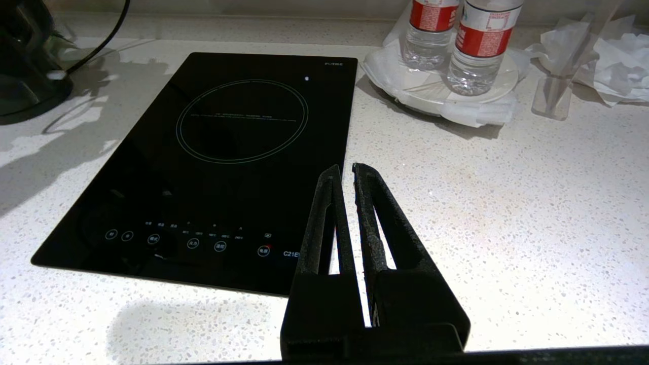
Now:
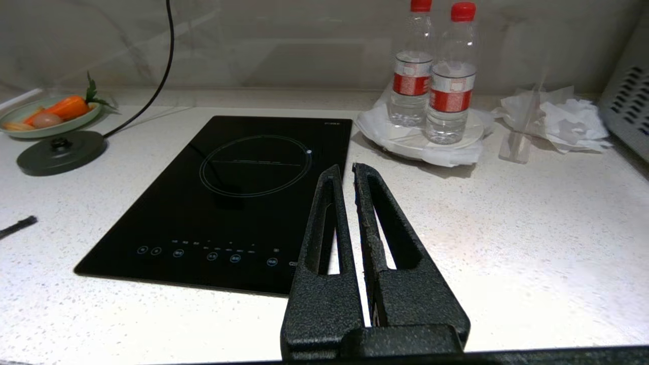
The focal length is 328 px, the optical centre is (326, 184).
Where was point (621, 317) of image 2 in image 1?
out of view
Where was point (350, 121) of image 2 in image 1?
[355, 61]
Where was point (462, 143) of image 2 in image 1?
[491, 95]
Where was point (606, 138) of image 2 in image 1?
out of view
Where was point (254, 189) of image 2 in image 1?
[241, 153]
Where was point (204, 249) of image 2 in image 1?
[184, 233]
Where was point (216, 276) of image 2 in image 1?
[199, 269]
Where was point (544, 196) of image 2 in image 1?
[584, 165]
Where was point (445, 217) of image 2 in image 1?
[468, 192]
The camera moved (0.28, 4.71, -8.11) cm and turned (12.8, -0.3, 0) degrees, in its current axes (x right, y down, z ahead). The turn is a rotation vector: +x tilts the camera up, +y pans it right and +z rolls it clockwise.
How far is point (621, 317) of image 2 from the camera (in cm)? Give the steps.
Match in image 1: out of view, so can't triangulate
Estimated depth ~ 32.7 cm
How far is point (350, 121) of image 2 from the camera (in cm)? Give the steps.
Match in image 1: (355, 61)
Lens distortion: small
With the camera's turn undone = (355, 61) rotated by (-12.8, 0.3, 0) degrees = (355, 139)
Parallax in y = 139 - 121 = 18 px
Pixels from centre = 139 - 184 = -45 px
Depth = (focal length * move down - pixels from centre * move ahead) / parallax = (328 * 4.71 - (-45) * (-8.11)) / 18 = (1544.88 - 364.95) / 18 = 1179.93 / 18 = 65.6 cm
